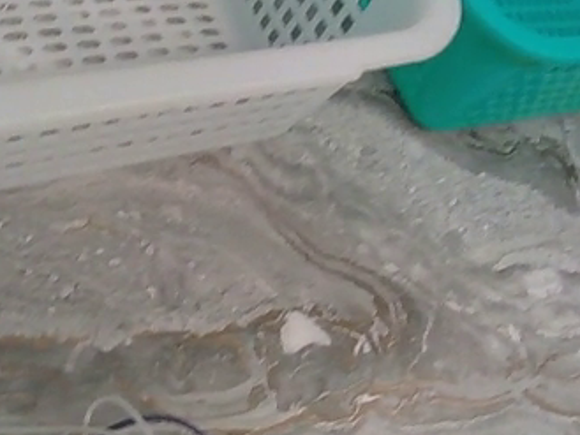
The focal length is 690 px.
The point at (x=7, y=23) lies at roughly 13 inches from the camera.
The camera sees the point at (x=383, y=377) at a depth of 12 inches.
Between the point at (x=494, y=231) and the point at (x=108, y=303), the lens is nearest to the point at (x=108, y=303).
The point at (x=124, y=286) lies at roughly 11 inches from the camera.
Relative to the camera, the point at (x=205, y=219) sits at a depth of 12 inches.
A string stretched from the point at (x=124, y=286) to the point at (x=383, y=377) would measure 4 inches.
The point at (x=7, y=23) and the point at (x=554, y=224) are 12 inches apart.
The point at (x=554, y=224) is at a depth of 14 inches.
